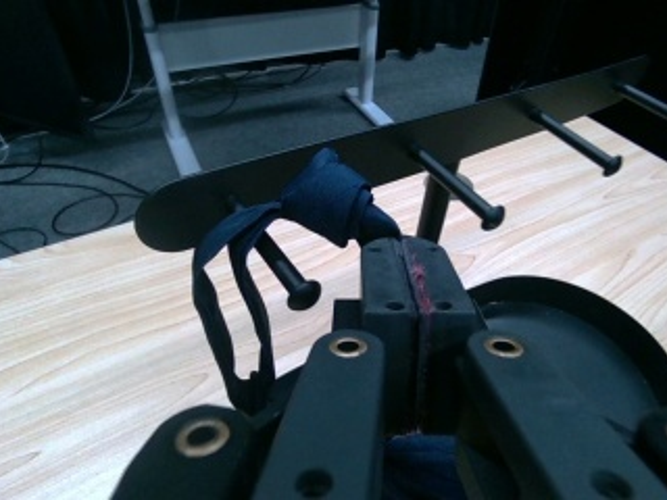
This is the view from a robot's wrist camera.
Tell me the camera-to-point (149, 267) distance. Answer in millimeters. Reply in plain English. Somewhere near 364 millimetres.
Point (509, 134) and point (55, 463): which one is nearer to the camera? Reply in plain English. Point (509, 134), I think.
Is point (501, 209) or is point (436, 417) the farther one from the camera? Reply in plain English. I think point (501, 209).
